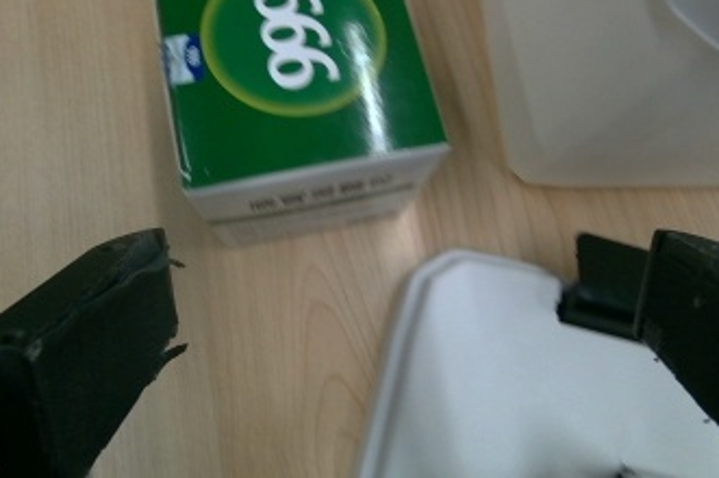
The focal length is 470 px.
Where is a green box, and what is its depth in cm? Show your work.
Location: (311, 140)
Opposite edges: (171, 105), (421, 60)
Size in the image = sqrt((421 - 171)**2 + (105 - 60)**2) = 254 px
Actual size ~ 7.4 cm
Distance from the camera = focal length * actual size / size in the image = 470 * 7.4 / 254 = 13.7 cm
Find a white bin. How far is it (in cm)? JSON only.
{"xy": [652, 96], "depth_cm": 15.5}
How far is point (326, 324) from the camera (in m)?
0.193
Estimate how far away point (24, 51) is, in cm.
21.0
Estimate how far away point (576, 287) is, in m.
0.175
